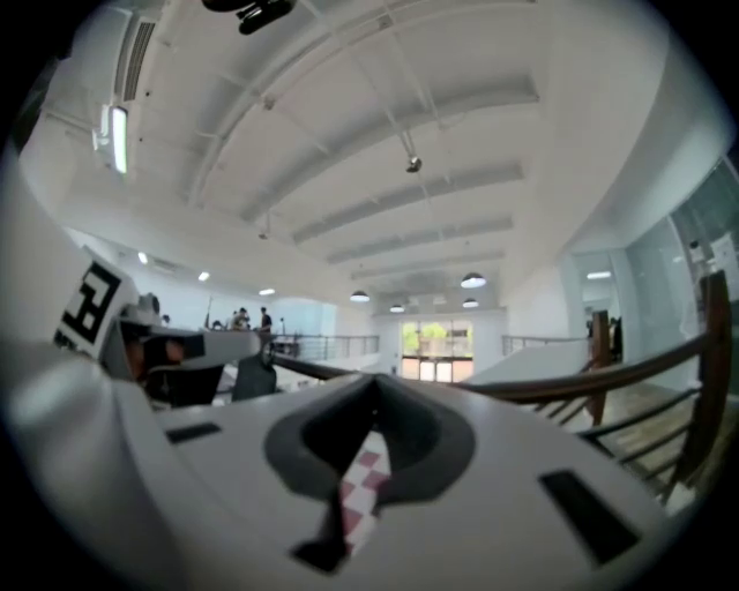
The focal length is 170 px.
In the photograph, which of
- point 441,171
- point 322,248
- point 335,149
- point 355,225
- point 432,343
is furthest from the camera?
point 432,343

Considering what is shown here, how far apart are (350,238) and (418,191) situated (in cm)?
245.2

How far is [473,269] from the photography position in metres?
5.525

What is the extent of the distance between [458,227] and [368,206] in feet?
7.695

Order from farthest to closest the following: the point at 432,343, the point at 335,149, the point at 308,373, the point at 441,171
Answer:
1. the point at 432,343
2. the point at 441,171
3. the point at 335,149
4. the point at 308,373

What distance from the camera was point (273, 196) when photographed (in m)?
3.006

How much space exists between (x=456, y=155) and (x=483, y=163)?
0.518m

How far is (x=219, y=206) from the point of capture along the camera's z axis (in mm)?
3094

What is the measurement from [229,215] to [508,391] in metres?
5.363

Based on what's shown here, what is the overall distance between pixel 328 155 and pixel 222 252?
3.544 metres

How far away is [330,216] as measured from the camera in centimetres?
406.0

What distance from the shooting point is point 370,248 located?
5.313 m

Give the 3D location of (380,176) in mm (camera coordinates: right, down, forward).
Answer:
(122, -2124, 2823)

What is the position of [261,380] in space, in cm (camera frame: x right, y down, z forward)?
(-54.2, 42.4, 70.7)

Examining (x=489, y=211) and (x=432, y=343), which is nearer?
(x=489, y=211)

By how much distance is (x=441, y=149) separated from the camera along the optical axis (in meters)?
2.164

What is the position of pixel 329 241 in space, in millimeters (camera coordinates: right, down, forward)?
(-1348, -1563, 5132)

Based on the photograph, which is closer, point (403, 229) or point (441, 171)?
point (441, 171)

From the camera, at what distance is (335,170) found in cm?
238.5

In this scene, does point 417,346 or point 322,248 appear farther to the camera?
point 417,346

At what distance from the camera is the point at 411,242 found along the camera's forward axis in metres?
4.689

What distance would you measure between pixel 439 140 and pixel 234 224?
482.8cm

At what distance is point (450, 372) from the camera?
642.3 cm
